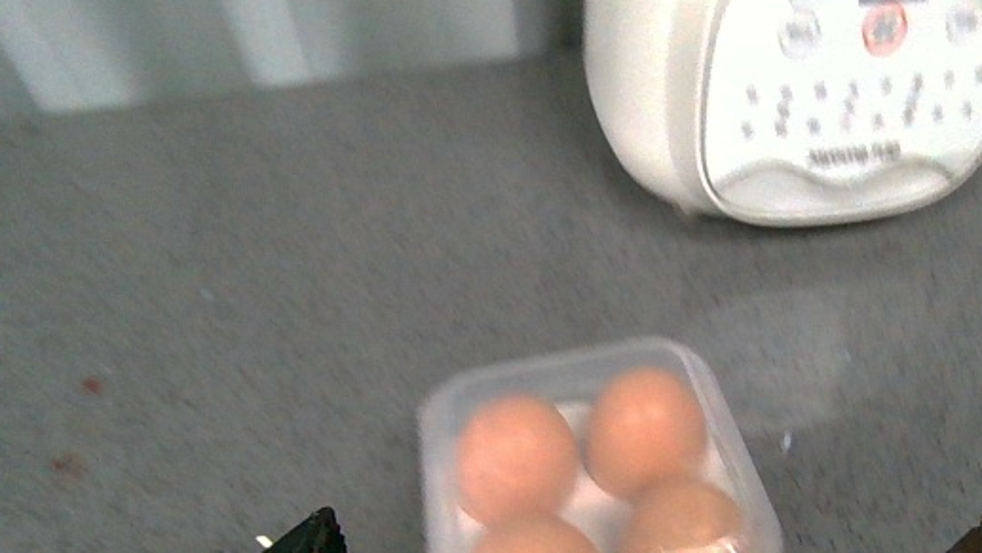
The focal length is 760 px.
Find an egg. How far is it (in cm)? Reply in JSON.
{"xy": [519, 460], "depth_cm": 22.4}
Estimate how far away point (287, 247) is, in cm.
40.4
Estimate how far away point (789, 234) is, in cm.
40.2
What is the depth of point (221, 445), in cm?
30.9
